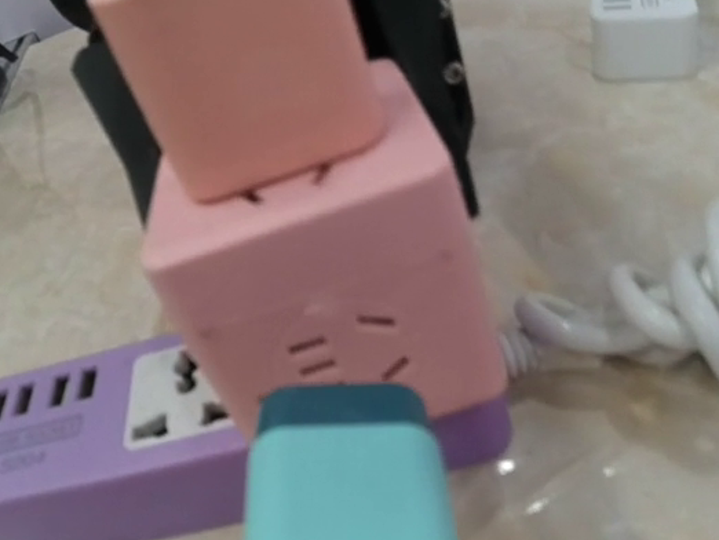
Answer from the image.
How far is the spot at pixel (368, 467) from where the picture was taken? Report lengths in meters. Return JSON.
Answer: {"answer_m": 0.089}
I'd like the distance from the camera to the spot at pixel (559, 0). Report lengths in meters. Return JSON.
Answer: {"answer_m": 0.399}
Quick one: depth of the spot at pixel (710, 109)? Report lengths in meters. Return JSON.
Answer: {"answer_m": 0.277}
